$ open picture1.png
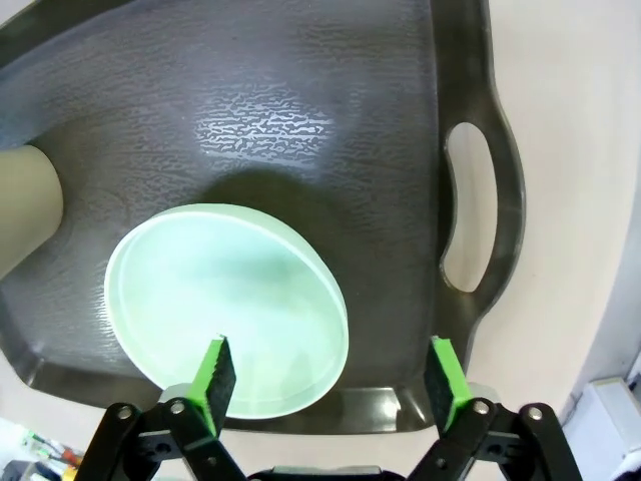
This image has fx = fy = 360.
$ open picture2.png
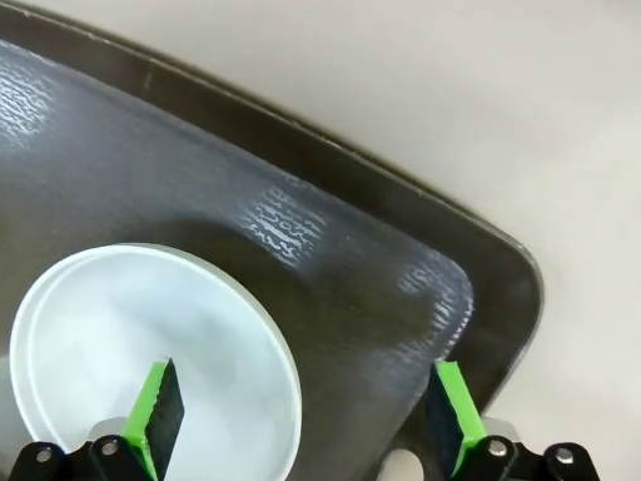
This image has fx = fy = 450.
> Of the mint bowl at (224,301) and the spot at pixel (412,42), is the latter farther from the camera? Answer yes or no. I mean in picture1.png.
no
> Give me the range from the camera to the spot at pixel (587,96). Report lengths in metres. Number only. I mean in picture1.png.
0.145
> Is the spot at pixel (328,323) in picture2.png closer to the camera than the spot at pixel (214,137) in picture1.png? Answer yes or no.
no
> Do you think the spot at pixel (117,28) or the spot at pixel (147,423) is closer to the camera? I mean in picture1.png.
spot at pixel (147,423)
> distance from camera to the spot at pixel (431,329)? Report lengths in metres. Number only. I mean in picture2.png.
0.190
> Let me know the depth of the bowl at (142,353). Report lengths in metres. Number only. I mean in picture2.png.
0.180
